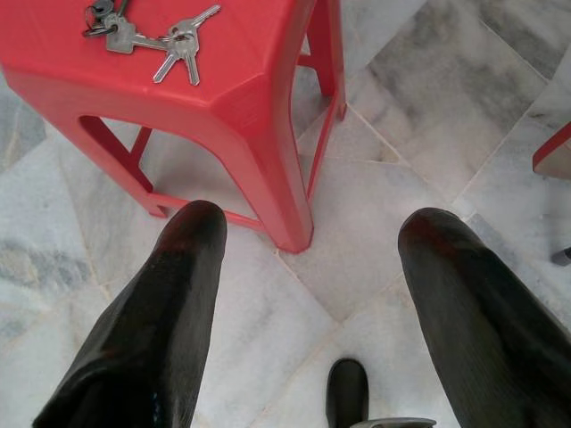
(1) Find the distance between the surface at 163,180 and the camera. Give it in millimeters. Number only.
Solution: 728
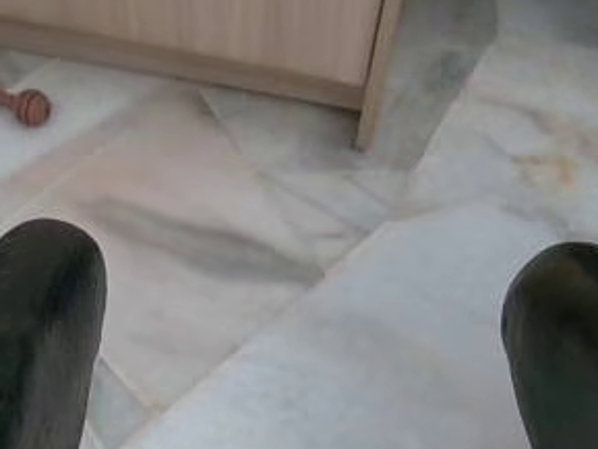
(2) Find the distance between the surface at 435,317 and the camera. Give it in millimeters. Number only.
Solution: 811
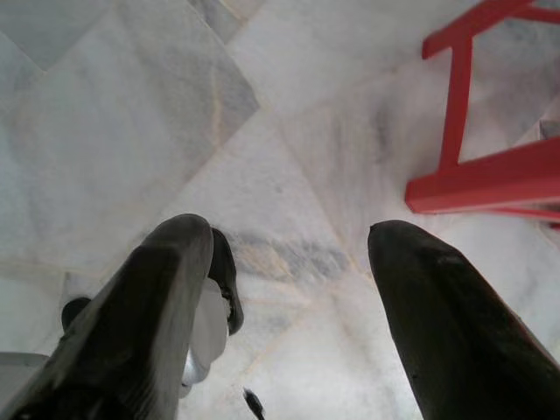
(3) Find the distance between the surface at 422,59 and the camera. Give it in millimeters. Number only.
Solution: 651
